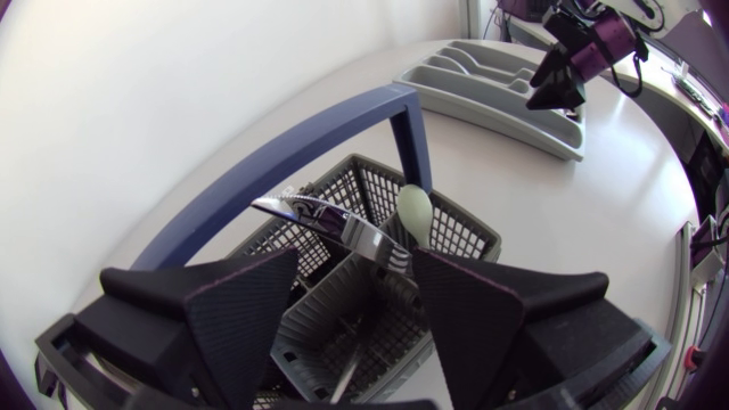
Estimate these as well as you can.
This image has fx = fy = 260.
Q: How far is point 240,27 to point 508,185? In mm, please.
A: 595 mm
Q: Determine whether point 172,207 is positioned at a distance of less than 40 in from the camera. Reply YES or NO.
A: YES
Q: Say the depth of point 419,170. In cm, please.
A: 15.5 cm
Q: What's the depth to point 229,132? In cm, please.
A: 55.3 cm
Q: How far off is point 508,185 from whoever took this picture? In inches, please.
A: 12.1 in
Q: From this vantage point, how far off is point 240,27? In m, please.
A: 0.455 m
